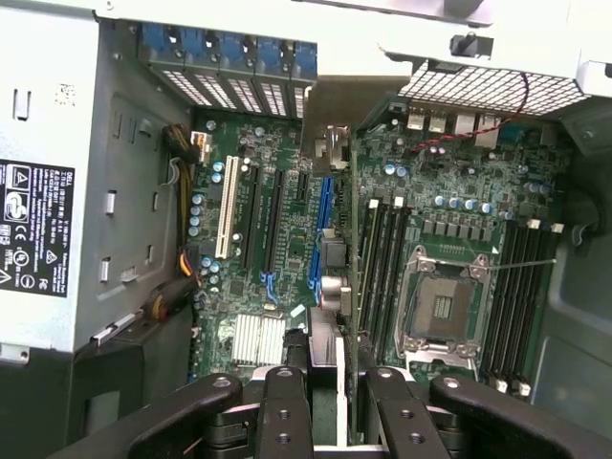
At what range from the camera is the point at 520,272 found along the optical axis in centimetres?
32.4

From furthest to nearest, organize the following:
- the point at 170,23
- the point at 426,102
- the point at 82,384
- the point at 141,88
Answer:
the point at 426,102
the point at 141,88
the point at 82,384
the point at 170,23

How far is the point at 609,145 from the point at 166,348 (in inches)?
12.90

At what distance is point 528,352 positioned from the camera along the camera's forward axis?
1.089 ft

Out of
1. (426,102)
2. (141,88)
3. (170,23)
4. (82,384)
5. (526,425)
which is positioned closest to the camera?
(526,425)

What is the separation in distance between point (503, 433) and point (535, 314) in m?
0.288

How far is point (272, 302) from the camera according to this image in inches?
12.91

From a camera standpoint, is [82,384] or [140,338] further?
[140,338]

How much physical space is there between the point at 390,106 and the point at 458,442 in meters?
0.252

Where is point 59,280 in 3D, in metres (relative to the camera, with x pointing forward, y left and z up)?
(0.184, 0.121, -0.023)

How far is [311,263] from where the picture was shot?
0.324m

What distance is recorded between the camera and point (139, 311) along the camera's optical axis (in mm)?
261

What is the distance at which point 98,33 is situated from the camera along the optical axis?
0.573 ft

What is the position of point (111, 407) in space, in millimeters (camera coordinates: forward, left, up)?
(209, 109, -97)

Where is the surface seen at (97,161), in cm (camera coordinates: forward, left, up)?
(18.7, 10.4, 3.7)

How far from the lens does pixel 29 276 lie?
183 millimetres

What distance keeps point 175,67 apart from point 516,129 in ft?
0.875

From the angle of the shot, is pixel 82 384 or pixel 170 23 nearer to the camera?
pixel 170 23

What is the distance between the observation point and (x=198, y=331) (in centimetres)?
33.0

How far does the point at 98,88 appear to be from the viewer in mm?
181

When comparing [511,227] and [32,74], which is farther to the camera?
[511,227]

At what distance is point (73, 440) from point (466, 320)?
297 mm

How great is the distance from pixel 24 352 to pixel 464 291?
0.313 metres
